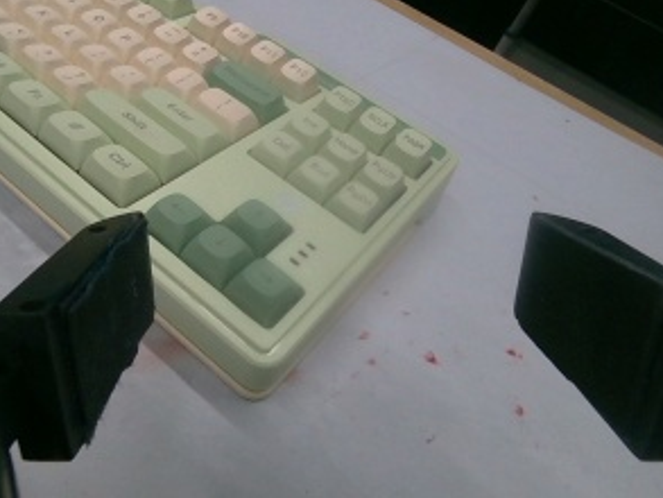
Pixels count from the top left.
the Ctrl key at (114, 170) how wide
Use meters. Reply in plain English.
The Ctrl key at (114, 170): about 0.022 meters.

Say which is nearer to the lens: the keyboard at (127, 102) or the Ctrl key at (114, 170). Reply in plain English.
The Ctrl key, I think.

